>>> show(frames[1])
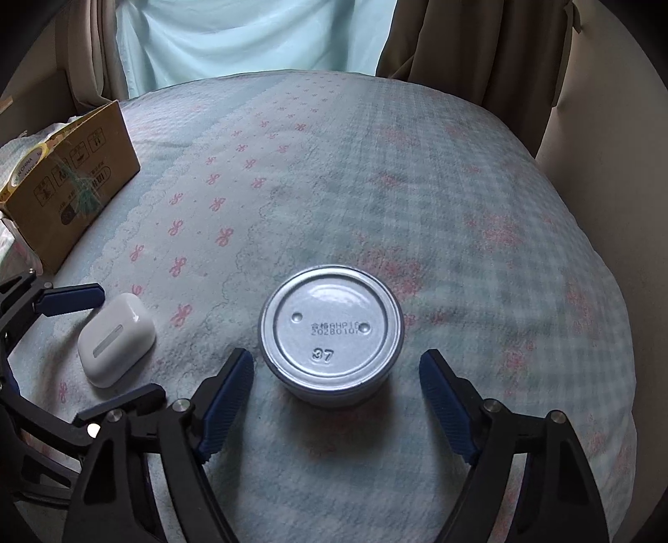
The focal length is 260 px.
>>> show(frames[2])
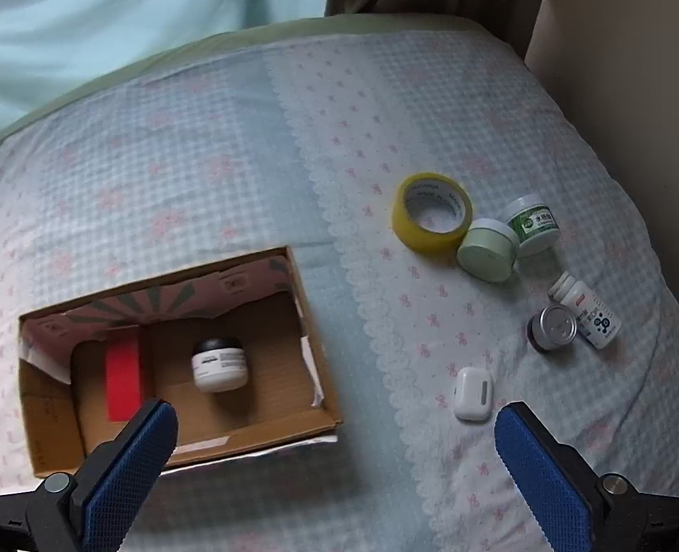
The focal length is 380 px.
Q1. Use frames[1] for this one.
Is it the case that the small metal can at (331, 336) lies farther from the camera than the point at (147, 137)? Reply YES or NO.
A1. NO

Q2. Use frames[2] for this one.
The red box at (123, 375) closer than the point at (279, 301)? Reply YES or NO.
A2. YES

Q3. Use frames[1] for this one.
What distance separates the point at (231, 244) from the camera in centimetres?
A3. 15.0cm

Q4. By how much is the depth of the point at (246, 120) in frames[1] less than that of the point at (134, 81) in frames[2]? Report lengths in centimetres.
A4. 31.5cm

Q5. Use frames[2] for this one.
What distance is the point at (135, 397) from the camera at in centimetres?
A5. 32.9cm

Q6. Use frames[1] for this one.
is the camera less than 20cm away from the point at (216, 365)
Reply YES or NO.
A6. YES

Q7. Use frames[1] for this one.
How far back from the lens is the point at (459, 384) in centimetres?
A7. 8.0cm

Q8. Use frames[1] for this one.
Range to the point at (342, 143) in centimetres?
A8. 22.1cm

